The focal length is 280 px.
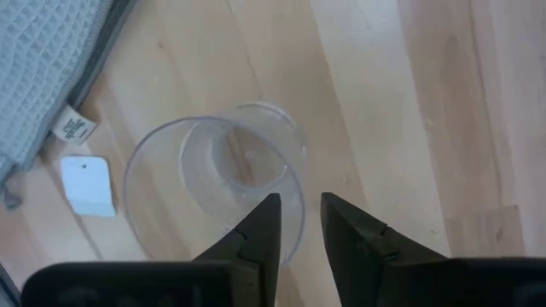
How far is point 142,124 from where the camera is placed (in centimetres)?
18.7

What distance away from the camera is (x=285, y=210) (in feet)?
0.62

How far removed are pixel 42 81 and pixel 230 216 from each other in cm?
14.9

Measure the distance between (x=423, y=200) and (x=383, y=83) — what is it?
80 mm

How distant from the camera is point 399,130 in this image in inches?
6.58

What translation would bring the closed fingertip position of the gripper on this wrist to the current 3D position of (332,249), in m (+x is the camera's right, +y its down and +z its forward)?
(0.009, 0.013, -0.018)

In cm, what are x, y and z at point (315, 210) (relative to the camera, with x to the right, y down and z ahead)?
(2.8, 3.8, 18.8)

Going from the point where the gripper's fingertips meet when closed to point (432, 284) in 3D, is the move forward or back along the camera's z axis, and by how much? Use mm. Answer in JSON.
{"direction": "back", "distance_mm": 66}

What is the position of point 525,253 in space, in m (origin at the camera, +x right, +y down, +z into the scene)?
(0.164, 0.064, 0.178)

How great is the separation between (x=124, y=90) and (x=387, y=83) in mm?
166

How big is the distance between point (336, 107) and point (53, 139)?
20.0 centimetres

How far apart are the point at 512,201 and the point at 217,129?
7.52 inches

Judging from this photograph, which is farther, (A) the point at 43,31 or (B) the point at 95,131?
(B) the point at 95,131

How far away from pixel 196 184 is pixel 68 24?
4.82 inches

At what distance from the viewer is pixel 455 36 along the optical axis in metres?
0.15

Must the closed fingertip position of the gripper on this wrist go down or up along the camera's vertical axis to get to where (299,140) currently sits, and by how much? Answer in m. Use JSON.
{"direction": "up", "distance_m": 0.028}

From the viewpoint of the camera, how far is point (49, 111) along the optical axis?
7.04 inches

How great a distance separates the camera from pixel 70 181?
0.20 meters

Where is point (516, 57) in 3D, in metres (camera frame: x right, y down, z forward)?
(0.132, -0.053, 0.149)

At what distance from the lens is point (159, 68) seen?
0.573ft

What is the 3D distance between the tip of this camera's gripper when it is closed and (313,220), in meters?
0.09

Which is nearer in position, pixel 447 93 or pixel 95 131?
pixel 447 93

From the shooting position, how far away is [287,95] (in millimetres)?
170

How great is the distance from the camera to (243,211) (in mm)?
194
